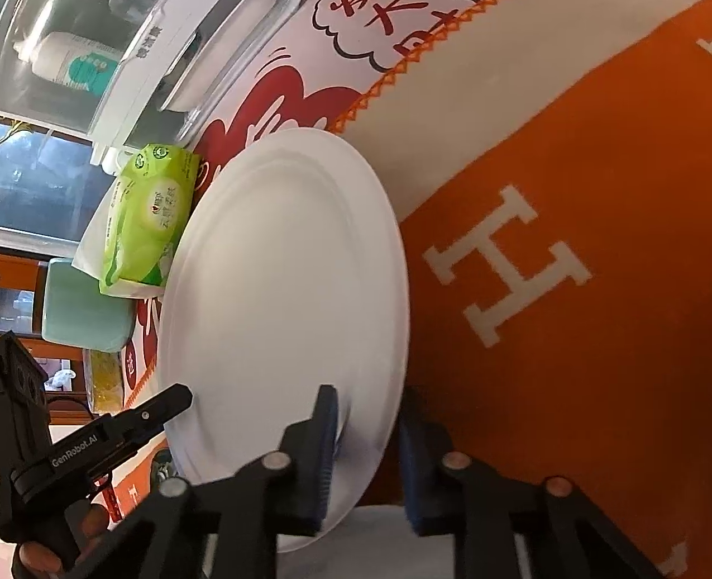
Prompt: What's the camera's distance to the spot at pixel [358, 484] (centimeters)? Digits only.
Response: 9.1

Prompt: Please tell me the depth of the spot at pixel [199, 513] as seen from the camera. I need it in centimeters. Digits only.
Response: 5.9

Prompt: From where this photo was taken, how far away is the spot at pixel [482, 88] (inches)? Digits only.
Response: 4.9

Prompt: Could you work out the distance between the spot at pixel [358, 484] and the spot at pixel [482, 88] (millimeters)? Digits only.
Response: 161

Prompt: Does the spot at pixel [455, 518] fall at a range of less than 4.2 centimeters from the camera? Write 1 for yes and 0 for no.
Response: 0

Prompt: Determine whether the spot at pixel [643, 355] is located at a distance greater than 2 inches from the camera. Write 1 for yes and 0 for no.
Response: 1

